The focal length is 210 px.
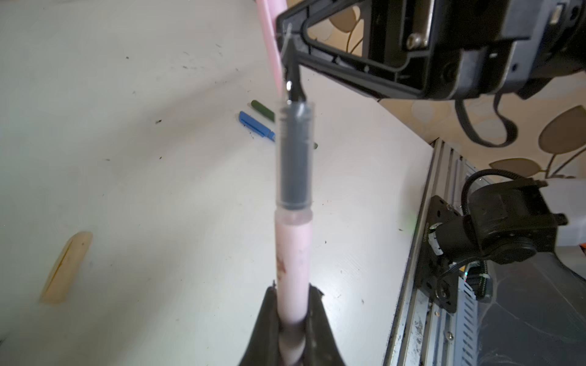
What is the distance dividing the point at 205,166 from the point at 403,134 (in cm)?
45.4

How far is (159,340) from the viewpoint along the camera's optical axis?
191 millimetres

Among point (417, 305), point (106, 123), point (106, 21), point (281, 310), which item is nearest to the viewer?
point (281, 310)

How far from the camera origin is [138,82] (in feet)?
1.019

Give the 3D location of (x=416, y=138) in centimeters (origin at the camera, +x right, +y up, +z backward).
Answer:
(30.9, 10.4, -51.2)

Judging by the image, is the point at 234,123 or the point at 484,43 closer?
the point at 484,43

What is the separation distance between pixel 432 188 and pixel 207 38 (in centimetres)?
55.3

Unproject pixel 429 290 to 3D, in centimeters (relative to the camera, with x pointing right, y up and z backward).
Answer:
(20.6, -15.3, -30.9)

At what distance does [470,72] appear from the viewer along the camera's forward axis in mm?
89

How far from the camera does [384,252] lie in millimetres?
324

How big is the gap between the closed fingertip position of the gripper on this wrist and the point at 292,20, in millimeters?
123

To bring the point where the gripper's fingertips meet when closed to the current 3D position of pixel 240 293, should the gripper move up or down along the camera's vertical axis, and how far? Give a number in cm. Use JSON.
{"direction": "down", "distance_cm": 6.7}

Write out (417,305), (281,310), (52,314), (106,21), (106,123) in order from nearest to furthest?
(281,310) < (52,314) < (106,123) < (417,305) < (106,21)

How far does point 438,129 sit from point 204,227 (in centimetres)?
61.3

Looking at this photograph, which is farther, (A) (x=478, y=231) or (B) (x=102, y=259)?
(A) (x=478, y=231)

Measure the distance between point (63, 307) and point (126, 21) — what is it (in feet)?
1.381

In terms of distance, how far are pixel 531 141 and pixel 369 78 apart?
619 millimetres

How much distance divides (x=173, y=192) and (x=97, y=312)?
0.124 metres

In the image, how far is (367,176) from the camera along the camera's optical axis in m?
0.390

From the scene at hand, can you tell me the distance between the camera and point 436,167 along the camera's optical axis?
486mm

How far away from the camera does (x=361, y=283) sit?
0.943ft

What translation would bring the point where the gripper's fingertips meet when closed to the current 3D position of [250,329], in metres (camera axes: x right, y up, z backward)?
(-0.045, -0.097, -0.125)

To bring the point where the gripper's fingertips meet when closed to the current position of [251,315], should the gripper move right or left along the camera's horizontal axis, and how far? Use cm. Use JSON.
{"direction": "left", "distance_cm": 4.5}

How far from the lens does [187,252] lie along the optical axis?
23.1 centimetres

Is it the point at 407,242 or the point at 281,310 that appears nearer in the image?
the point at 281,310

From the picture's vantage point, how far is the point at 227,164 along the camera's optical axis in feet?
0.981

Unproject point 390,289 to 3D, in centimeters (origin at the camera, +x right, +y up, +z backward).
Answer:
(14.3, -14.6, -29.9)
